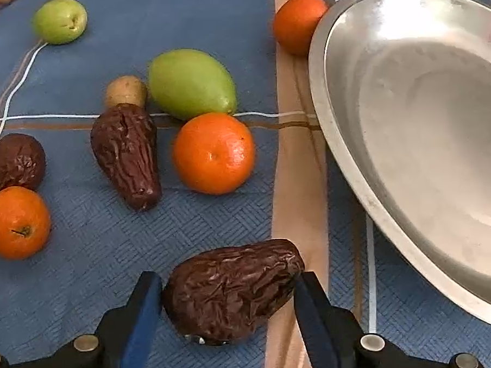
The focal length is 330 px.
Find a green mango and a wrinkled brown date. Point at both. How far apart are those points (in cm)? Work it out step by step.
Green mango: at (191, 83), depth ≈ 14.8 cm
Wrinkled brown date: at (232, 287), depth ≈ 11.0 cm
Gap across the image ≈ 8.5 cm
Depth gap = 14.8 - 11.0 = 3.8 cm
Straight-line distance = √(gap across the image² + depth gap²) = √(8.5² + 3.8²) = 9.3 cm
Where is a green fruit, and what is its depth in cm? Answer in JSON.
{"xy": [60, 20], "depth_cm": 20.1}
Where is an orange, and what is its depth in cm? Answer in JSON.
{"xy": [16, 222], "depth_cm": 13.0}
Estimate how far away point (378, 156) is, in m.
0.152
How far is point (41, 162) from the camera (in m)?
0.159
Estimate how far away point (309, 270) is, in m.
0.134
